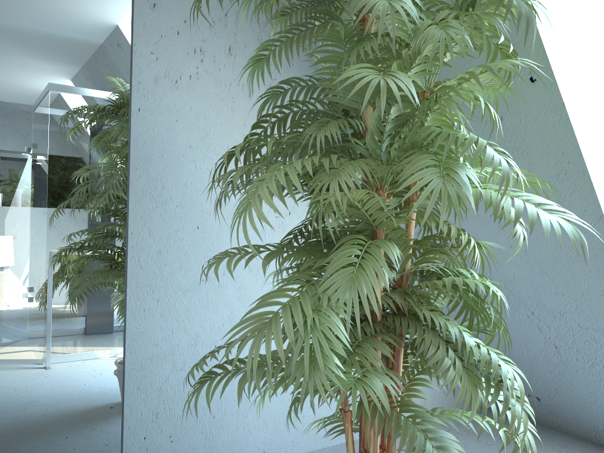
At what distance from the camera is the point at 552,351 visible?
8.36 feet

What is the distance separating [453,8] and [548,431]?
2583 millimetres

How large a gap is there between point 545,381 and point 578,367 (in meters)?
0.29

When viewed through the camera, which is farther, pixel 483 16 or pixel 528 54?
pixel 528 54

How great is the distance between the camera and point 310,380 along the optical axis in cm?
101

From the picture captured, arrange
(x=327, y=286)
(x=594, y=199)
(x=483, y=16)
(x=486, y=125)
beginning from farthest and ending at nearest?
1. (x=486, y=125)
2. (x=594, y=199)
3. (x=483, y=16)
4. (x=327, y=286)

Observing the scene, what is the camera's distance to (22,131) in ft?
6.19

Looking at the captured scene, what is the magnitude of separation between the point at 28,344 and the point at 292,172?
4.52 feet

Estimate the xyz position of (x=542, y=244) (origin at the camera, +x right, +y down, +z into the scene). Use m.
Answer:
(0.99, 0.07, 2.18)

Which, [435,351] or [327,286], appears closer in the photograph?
[327,286]

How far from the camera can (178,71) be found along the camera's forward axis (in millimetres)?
2177

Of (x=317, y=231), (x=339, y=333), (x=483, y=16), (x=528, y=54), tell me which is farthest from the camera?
(x=528, y=54)

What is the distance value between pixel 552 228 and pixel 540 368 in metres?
0.97

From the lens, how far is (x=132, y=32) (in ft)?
6.85

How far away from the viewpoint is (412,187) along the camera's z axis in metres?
1.38

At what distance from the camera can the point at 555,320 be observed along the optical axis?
2407 mm

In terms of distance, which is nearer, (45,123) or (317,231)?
(317,231)

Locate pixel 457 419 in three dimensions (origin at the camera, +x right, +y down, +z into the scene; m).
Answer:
(0.41, 0.51, 1.39)

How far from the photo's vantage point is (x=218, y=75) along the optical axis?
7.47 ft

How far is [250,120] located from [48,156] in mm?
849

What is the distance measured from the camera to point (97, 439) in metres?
2.05

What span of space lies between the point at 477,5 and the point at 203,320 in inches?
65.1

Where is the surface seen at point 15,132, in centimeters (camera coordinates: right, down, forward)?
(-101, -33, 187)
